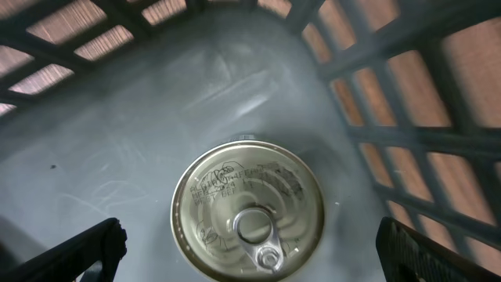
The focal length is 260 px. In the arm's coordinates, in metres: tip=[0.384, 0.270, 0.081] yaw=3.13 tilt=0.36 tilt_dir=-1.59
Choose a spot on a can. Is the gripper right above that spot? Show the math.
Can: pixel (247, 215)
Where the gripper would land: (248, 207)
Gap right in the picture ~ -0.001 m
Gap up in the picture ~ -0.004 m
Picture right, in the arm's axes = (cos(yaw), sin(yaw)) = (cos(3.13), sin(3.13)) = (-1.000, 0.012)
Picture up, in the arm's axes = (-sin(yaw), cos(yaw)) = (-0.012, -1.000)
Move = gap right * picture right + gap up * picture up = -0.001 * (-1.000, 0.012) + (-0.004) * (-0.012, -1.000) = (0.001, 0.004) m
Target = tip + move = (0.384, 0.270) + (0.001, 0.004) = (0.385, 0.274) m
Distance to move = sqrt(0.001**2 + 0.004**2) = 0.004 m
Lined up (within 0.02 m)? 0.004 < 0.02, so yes
